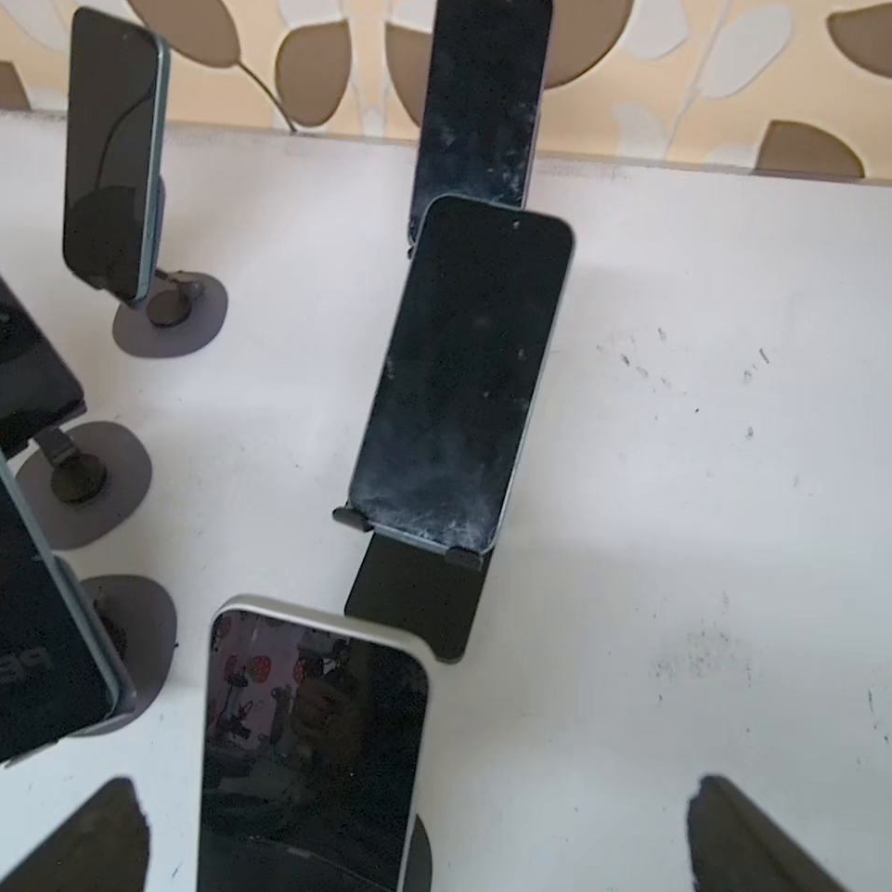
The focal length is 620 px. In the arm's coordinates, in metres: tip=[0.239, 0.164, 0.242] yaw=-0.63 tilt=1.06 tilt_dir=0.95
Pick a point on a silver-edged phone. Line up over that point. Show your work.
Silver-edged phone: at (310, 802)
Spot straight below the gripper: (420, 874)
Error right in the image ≈ -0.034 m
Error up in the image ≈ 0.015 m
Image right, in the arm's axes = (cos(yaw), sin(yaw)) = (cos(-0.63), sin(-0.63)) = (0.808, -0.589)
Image up, in the arm's axes = (-sin(yaw), cos(yaw)) = (0.589, 0.808)
Move = error right * image right + error up * image up = -0.034 * (0.808, -0.589) + 0.015 * (0.589, 0.808) = (-0.019, 0.032) m
Goal = tip + move = (0.239, 0.164) + (-0.019, 0.032) = (0.220, 0.196) m
Length of the move = sqrt((-0.019)^2 + 0.032^2) = 0.037 m
Lined up before the move (within 0.02 m)? 0.037 >= 0.02, so no
